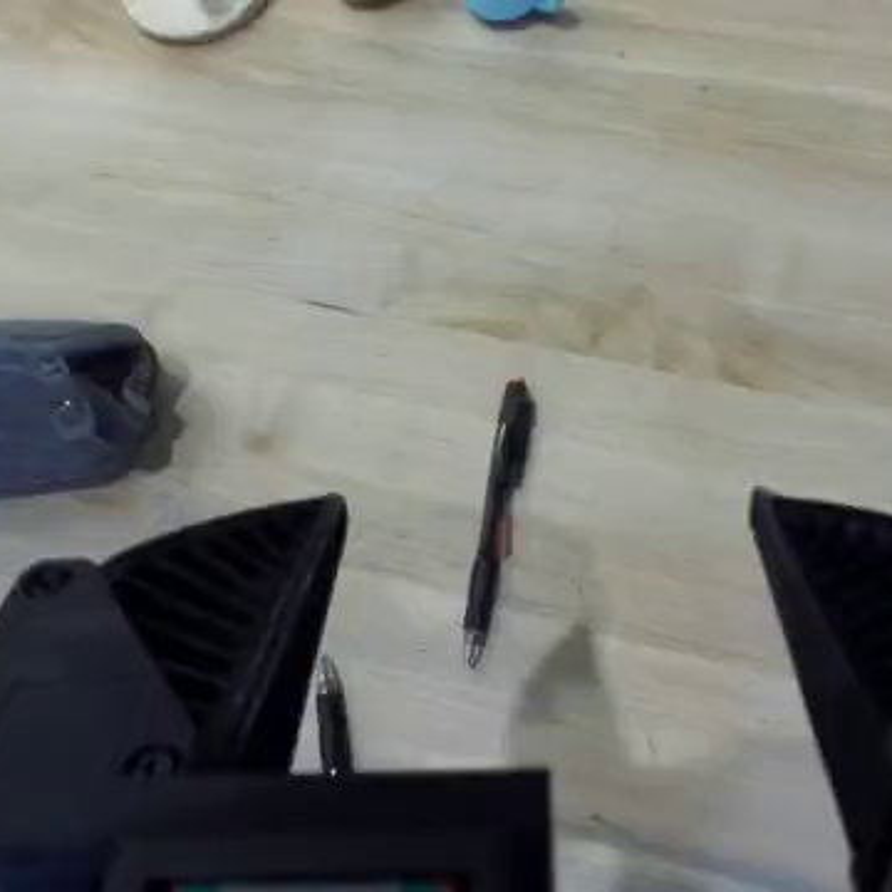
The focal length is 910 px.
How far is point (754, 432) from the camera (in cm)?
45.2
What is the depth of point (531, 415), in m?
0.466
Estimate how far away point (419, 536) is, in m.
0.453
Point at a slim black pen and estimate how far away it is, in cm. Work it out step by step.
Pixel: (516, 417)
Endpoints: (471, 667), (523, 382)
Apparent size = sqrt((523 - 471)**2 + (667 - 382)**2) = 290 px
Real size ~ 14.4 cm
Depth = focal length * real size / apparent size = 910 * 14.4 / 290 = 45.2 cm
